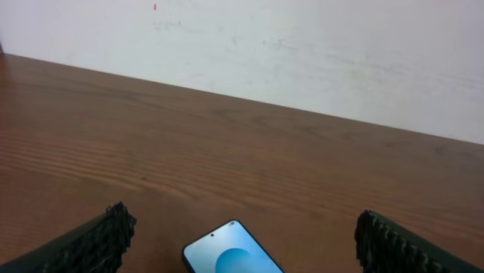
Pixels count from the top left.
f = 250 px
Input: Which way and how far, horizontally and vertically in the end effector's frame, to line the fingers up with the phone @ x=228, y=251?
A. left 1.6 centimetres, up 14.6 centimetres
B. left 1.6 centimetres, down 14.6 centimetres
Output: B. left 1.6 centimetres, down 14.6 centimetres
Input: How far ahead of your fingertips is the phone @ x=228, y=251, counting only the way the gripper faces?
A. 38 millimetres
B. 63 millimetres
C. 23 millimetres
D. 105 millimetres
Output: D. 105 millimetres
